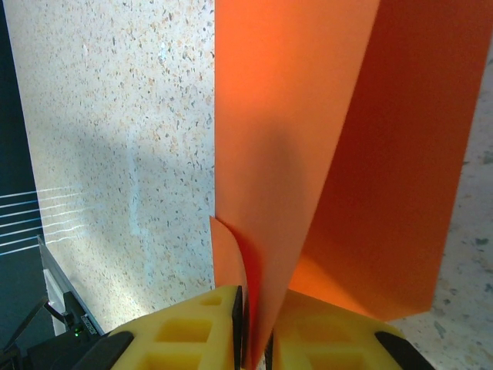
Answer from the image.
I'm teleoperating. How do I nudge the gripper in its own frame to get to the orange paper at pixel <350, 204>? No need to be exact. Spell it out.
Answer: right by three centimetres, up by three centimetres, forward by one centimetre
